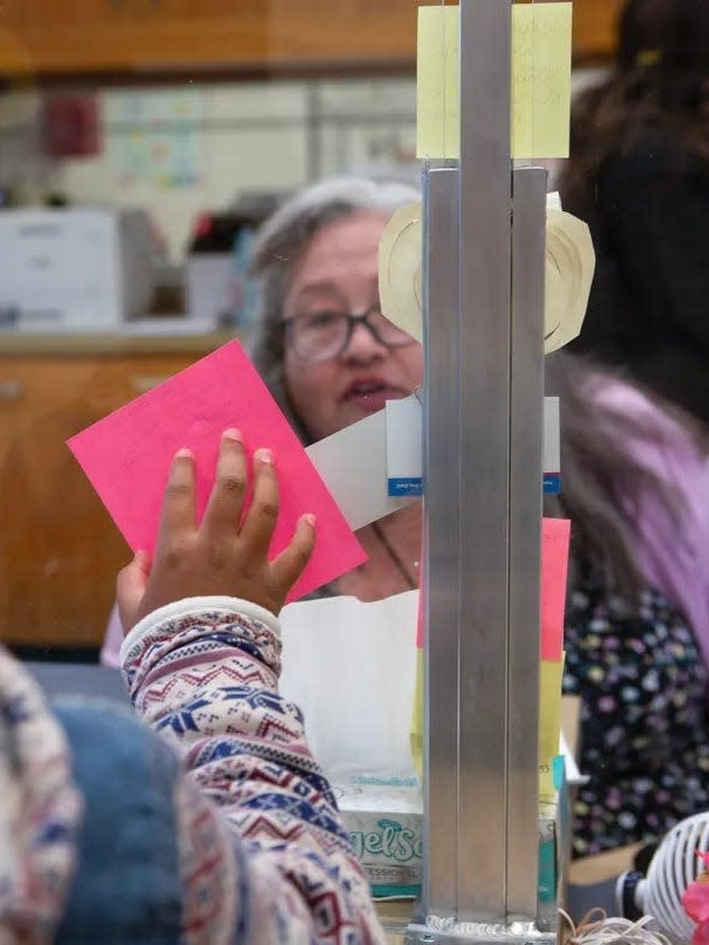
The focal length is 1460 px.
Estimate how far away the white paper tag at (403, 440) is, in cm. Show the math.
Opposite edges: (402, 398), (406, 497)
Physical size: about 5.1 cm
Size in the image = sqrt((406 - 402)^2 + (497 - 398)^2) = 99 px
Depth = focal length * physical size / size in the image = 1460 * 5.1 / 99 = 75.2 cm
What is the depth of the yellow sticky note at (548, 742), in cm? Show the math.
Opposite edges: (551, 660), (547, 805)
Physical size: about 8.0 cm
Size in the image = sqrt((551 - 547)^2 + (805 - 660)^2) = 145 px
Depth = focal length * physical size / size in the image = 1460 * 8.0 / 145 = 80.6 cm
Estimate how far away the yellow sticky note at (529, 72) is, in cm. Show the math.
Opposite edges: (515, 3), (516, 161)
Physical size: about 7.5 cm
Size in the image = sqrt((516 - 515)^2 + (161 - 3)^2) = 158 px
Depth = focal length * physical size / size in the image = 1460 * 7.5 / 158 = 69.3 cm
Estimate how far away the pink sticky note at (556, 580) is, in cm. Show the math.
Opposite edges: (555, 518), (554, 660)
Physical size: about 7.5 cm
Size in the image = sqrt((555 - 554)^2 + (660 - 518)^2) = 142 px
Depth = focal length * physical size / size in the image = 1460 * 7.5 / 142 = 77.1 cm
